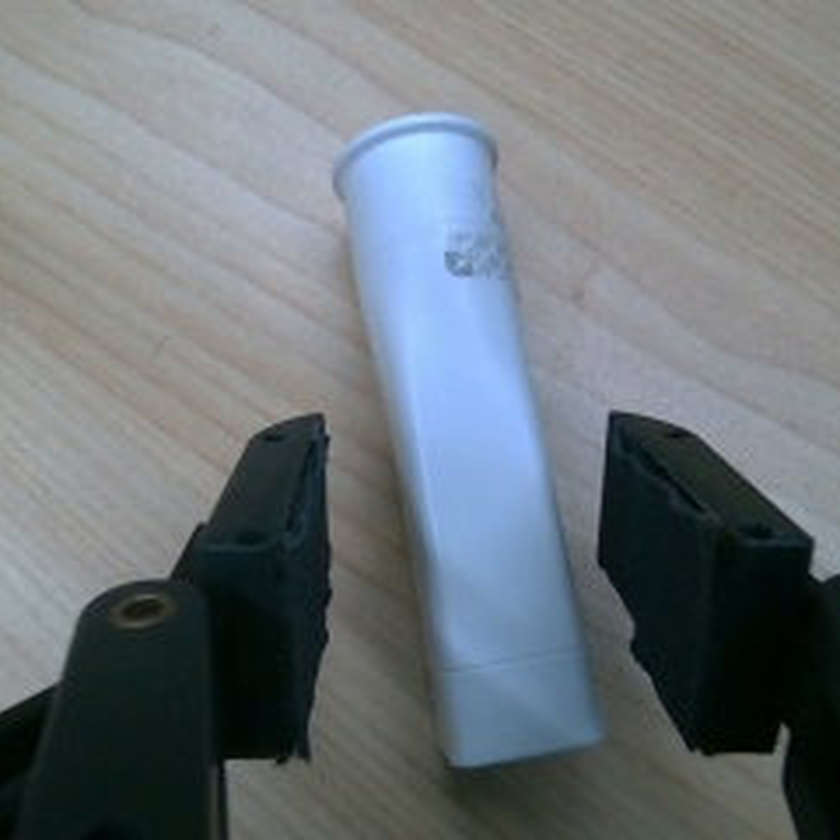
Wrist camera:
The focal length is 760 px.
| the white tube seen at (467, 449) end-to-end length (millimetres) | 87 |
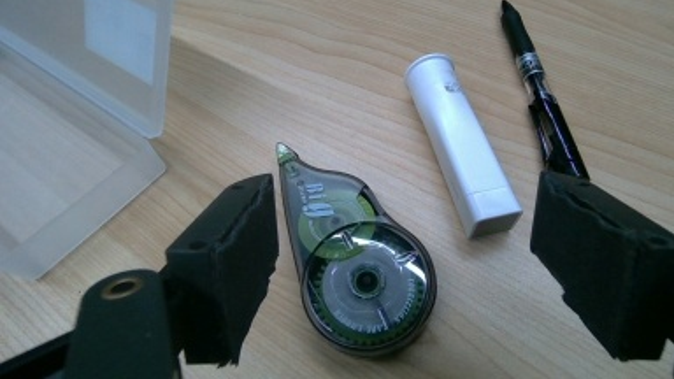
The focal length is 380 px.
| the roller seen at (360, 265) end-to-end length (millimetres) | 71 |
